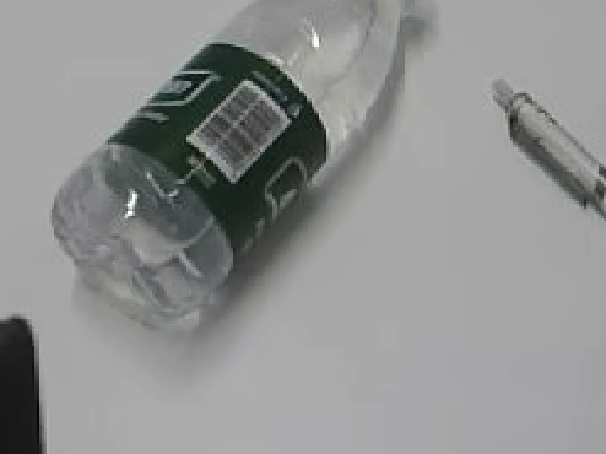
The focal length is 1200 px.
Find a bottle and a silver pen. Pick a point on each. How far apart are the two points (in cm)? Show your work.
Bottle: pixel (172, 202), depth ≈ 36.3 cm
Silver pen: pixel (548, 143), depth ≈ 43.3 cm
Difference in the image plane ≈ 12.8 cm
Depth difference = 43.3 − 36.3 = 7.0 cm
Total distance = √(difference in the image plane² + depth difference²) = √(12.8² + 7.0²) = 14.6 cm
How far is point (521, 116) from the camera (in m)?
0.442
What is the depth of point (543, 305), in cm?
39.8
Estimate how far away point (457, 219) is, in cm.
42.2
